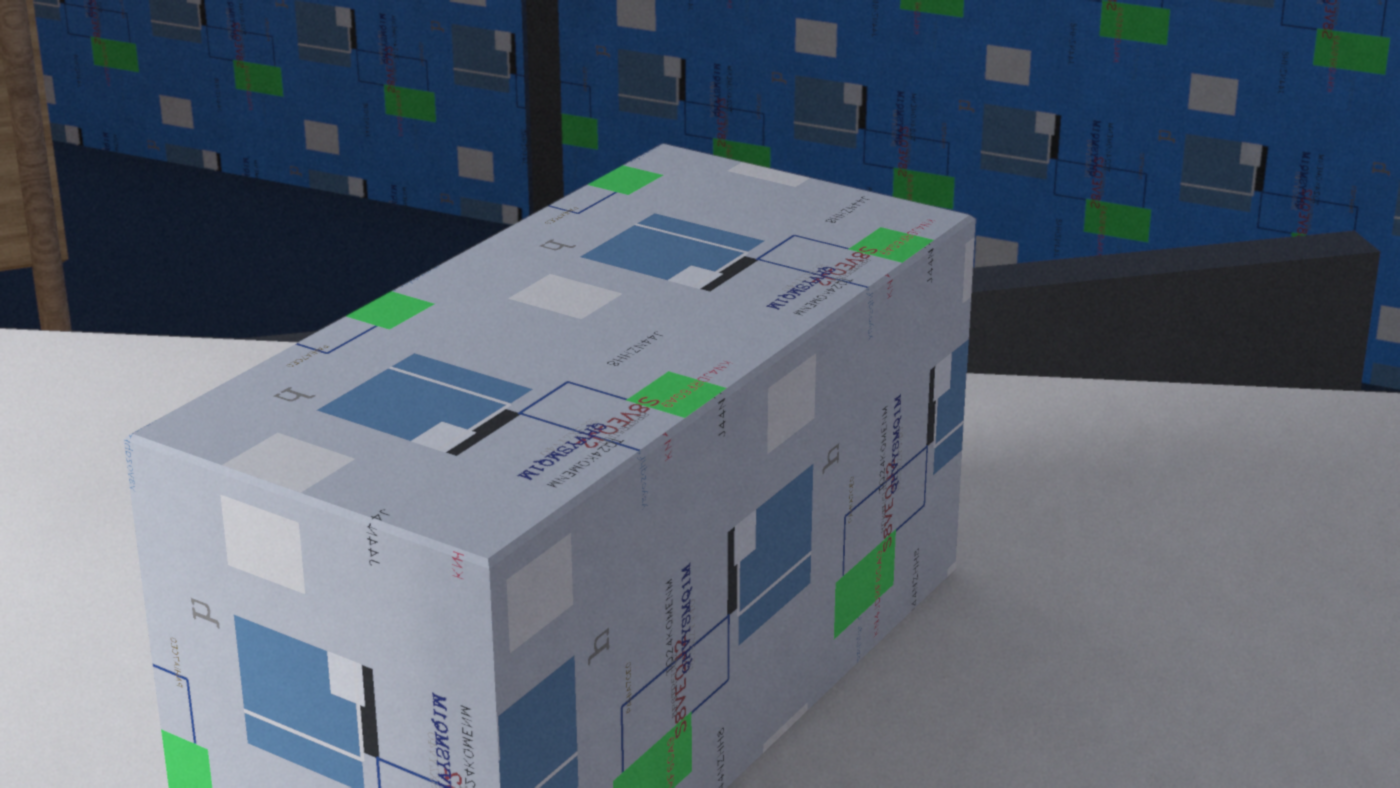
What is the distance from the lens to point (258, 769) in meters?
0.328

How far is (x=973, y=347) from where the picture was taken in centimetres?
81.6

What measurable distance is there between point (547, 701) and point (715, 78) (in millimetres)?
3161

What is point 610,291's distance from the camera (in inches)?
14.07

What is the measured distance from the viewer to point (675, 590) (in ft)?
1.077

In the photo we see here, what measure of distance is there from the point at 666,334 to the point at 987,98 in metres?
2.967

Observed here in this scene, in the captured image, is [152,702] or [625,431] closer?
[625,431]

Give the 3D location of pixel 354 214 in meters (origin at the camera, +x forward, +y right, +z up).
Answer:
(3.733, -0.557, 0.289)

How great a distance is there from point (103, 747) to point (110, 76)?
3.709m

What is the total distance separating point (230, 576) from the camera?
31.5 cm

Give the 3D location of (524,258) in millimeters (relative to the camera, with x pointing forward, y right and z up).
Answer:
(369, -28, 22)

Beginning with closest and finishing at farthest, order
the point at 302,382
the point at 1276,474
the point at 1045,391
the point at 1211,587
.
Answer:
the point at 302,382 → the point at 1211,587 → the point at 1276,474 → the point at 1045,391

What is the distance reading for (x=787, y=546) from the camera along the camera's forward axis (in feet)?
1.166

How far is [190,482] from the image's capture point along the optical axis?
31.2cm

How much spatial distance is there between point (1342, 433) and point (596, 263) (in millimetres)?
177

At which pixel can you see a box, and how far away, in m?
(567, 495), 0.301 m

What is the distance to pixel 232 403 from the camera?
0.324 meters

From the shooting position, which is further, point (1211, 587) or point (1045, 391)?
point (1045, 391)
